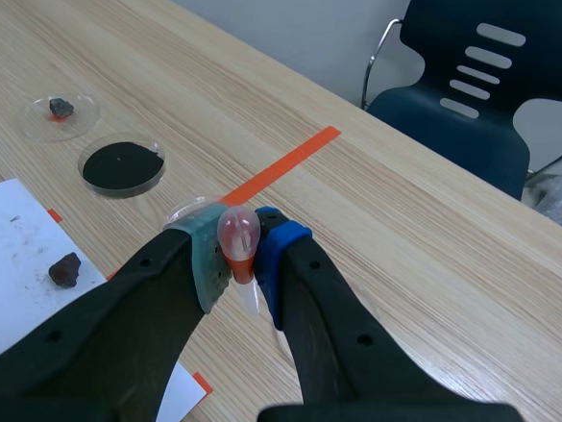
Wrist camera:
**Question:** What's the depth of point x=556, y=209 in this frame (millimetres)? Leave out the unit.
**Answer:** 1310

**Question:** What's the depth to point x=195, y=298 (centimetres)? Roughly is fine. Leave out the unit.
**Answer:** 10

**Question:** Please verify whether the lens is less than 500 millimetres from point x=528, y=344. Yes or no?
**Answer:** Yes.

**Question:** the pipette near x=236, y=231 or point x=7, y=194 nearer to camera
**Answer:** pipette near x=236, y=231

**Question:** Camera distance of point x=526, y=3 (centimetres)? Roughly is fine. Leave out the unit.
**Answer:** 79

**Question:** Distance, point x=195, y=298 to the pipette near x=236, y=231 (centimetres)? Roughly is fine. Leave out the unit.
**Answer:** 2

